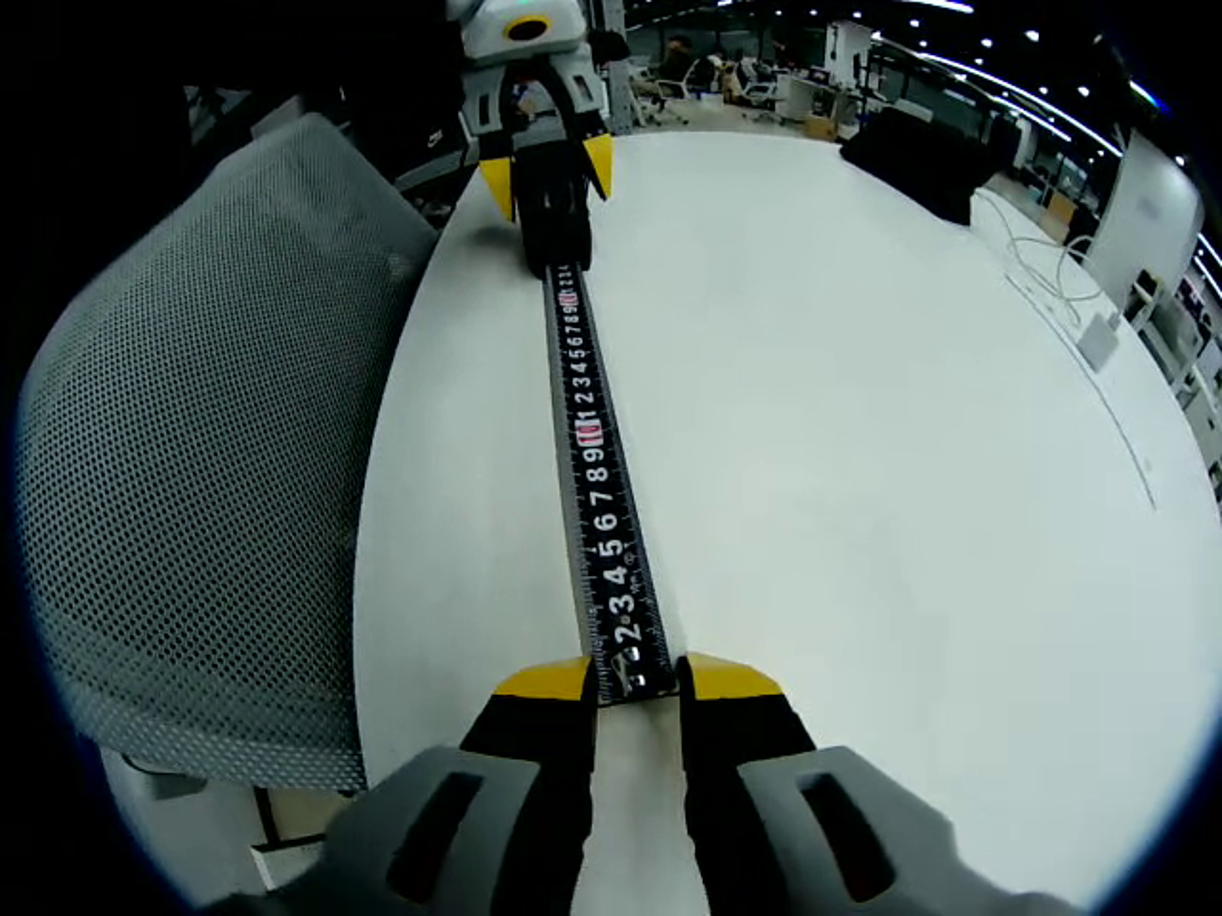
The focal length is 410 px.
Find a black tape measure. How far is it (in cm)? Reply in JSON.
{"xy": [613, 582], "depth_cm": 13.2}
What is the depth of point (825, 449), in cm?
16.5
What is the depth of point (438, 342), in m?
0.222
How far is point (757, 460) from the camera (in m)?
0.164
